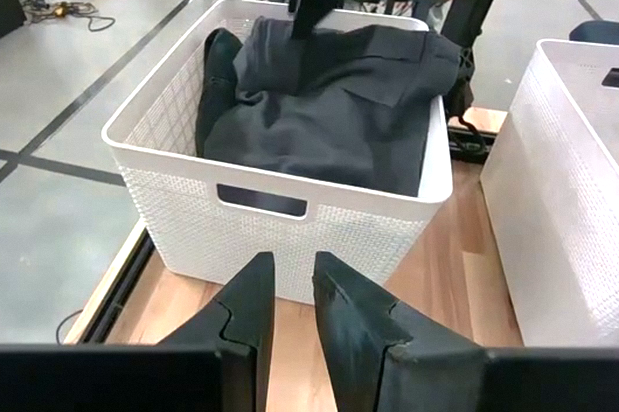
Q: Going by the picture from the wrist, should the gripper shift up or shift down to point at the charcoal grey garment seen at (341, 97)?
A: up
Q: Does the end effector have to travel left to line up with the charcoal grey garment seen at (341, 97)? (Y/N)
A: N
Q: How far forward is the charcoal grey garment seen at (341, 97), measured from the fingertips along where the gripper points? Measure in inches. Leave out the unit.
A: 15.3
